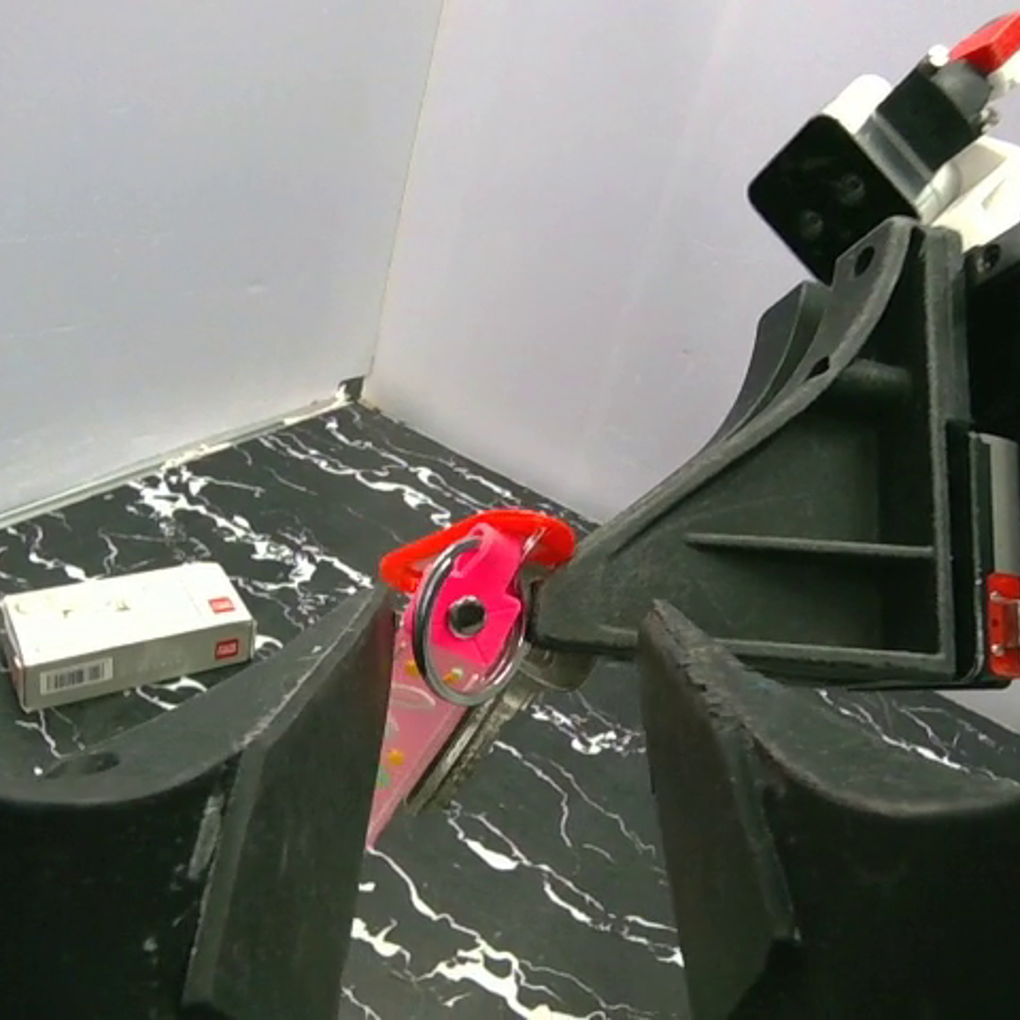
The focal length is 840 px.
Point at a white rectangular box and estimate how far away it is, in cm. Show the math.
Position in the image: (90, 638)
Endpoints: (118, 577), (139, 686)
Size in pixels = sqrt((139 - 118)**2 + (686 - 577)**2) = 111 px
Real size ~ 5.9 cm
Distance = focal length * real size / size in pixels = 840 * 5.9 / 111 = 44.6 cm
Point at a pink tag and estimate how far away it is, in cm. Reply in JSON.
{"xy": [419, 723], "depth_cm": 14.8}
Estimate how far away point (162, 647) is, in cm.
42.6
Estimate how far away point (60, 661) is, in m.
0.394
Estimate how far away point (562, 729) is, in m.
0.485
